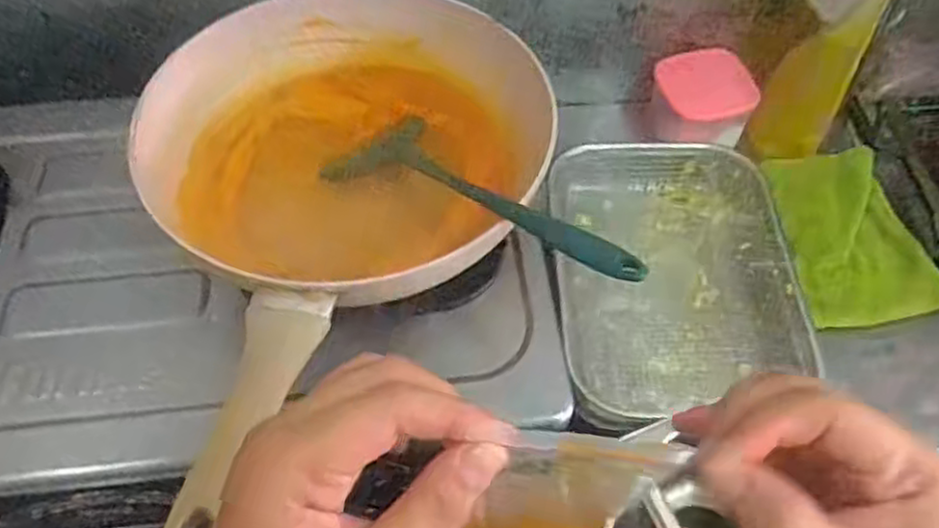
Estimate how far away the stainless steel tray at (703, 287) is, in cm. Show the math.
Edge pixels: (588, 144), (666, 419)
Real size ≈ 26.3 cm
Size in pixels = √((666 − 588)² + (419 − 144)²) = 286 px
Focal length ≈ 720 px
Depth = focal length × real size ÷ size in pixels = 720 × 26.3 ÷ 286 = 66.2 cm
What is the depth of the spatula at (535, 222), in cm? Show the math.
Edge pixels: (330, 160), (647, 268)
Real size ≈ 22.3 cm
Size in pixels = √((647 − 330)² + (268 − 160)²) = 335 px
Depth = focal length × real size ÷ size in pixels = 720 × 22.3 ÷ 335 = 47.9 cm
